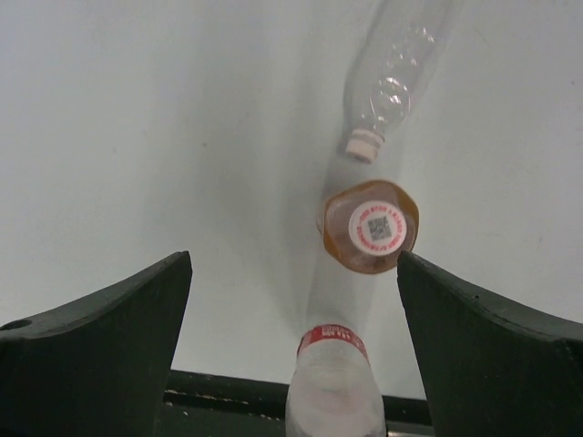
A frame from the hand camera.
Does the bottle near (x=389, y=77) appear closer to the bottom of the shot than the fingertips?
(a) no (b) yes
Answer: a
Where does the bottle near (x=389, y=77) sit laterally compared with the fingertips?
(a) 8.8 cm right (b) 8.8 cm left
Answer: a
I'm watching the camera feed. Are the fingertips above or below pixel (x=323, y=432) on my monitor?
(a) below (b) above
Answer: b
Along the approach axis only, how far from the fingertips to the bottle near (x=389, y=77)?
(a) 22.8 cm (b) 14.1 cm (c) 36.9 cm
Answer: a
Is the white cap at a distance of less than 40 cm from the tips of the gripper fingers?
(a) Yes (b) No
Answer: a
